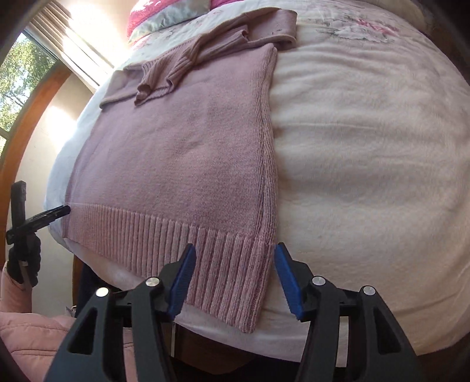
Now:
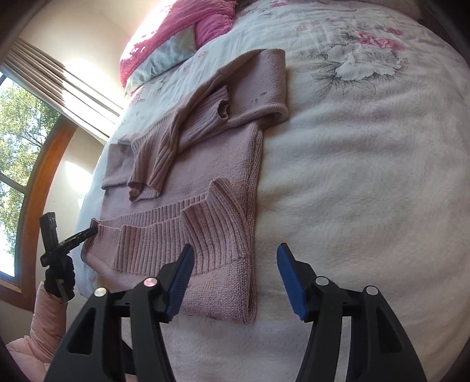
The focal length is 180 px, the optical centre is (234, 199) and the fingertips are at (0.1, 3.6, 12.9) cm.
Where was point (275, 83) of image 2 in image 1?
[289, 26]
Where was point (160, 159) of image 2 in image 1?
[180, 63]
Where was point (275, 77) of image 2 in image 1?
[289, 24]
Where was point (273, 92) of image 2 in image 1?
[287, 30]
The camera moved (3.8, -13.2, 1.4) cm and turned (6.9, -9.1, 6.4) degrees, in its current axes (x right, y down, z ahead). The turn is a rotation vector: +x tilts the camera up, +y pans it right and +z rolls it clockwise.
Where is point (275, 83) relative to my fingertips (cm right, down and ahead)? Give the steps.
Match in image 1: (289, 26)
Lens distortion: too large to triangulate
Depth ≈ 19.6 cm
Right of the camera ≈ 5.3 cm
Down from the camera ≈ -15.2 cm
Offset = (right, down, depth) - fingertips = (5.3, -15.2, 19.6) - (0.1, 3.6, 12.9) = (5.2, -18.8, 6.7) cm
Is that point where the fingertips would close? no
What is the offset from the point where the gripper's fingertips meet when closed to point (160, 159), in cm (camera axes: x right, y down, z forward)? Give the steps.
Match in image 1: (180, 63)
Lens distortion: too large to triangulate
Depth ≈ 26.1 cm
Right of the camera ≈ -11.6 cm
Down from the camera ≈ -6.4 cm
Offset = (right, down, depth) - fingertips = (-11.6, -6.4, 26.1) - (0.1, 3.6, 12.9) = (-11.7, -10.0, 13.2) cm
Is that point where the fingertips would close? no
